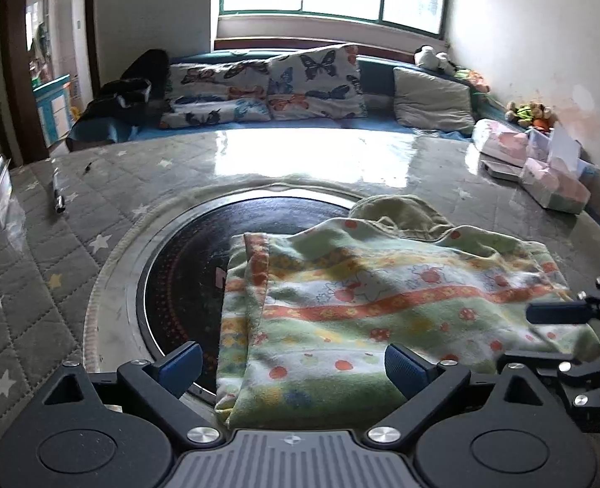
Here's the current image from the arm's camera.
Q: I'm trying to tell which is farther from the camera, the spot at pixel column 366, row 49 or the spot at pixel column 285, row 115. Reply in plain English.
A: Looks like the spot at pixel column 366, row 49.
Q: What is the depth value of the spot at pixel column 349, row 54? Reply in plain English.
A: It's 1.60 m away.
Q: Estimate the distance from the camera to the spot at pixel column 124, row 36. Reply in plain English.
A: Estimated at 1.38 m.
Q: I'd like the distance from the camera to the spot at pixel column 519, row 261. Reply in plain English.
A: 0.24 m, roughly.
Q: Nearer to camera: the spot at pixel column 255, row 108, or the spot at pixel column 144, row 244? Reply in plain English.
A: I'd say the spot at pixel column 144, row 244.
